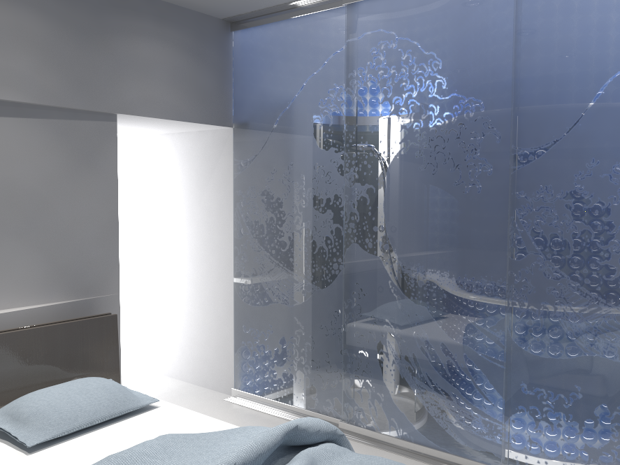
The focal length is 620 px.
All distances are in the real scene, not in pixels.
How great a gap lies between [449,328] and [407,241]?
0.55m

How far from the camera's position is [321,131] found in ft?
13.1

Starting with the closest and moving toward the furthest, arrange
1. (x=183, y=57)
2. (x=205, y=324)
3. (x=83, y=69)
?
(x=83, y=69)
(x=183, y=57)
(x=205, y=324)

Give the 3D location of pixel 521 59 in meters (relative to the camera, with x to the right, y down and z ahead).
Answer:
(1.06, -0.87, 3.09)

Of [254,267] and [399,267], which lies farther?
[254,267]

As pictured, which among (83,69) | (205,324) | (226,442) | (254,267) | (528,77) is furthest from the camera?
(205,324)

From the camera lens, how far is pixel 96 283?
12.2 ft

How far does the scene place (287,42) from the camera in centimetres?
413

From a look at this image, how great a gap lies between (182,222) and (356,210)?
173 centimetres

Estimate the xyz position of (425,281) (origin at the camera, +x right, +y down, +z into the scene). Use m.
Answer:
(0.66, 0.28, 3.52)

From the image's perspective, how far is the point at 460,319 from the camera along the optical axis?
11.1ft

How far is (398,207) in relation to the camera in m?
3.61

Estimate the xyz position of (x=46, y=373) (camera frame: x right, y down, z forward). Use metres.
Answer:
(-1.39, 0.74, 3.28)

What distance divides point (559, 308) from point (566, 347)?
189 mm

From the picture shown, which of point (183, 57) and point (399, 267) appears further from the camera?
point (183, 57)

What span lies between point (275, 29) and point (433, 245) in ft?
6.11

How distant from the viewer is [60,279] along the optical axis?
356 cm

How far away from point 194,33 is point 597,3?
252 cm

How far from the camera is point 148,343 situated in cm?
531

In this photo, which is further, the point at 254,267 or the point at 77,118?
the point at 254,267

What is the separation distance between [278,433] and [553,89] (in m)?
2.05

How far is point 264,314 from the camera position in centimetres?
438

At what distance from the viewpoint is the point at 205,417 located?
3049 millimetres
